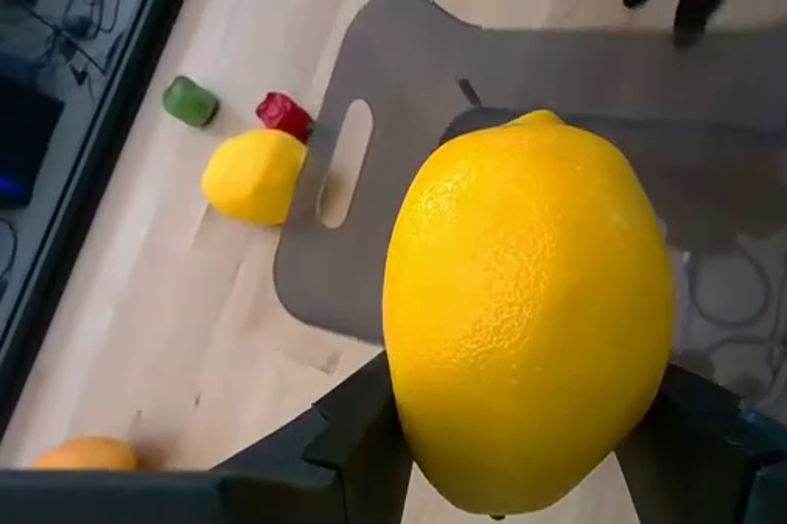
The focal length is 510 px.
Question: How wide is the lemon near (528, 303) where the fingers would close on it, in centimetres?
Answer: 4.4

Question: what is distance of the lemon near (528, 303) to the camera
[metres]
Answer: 0.068

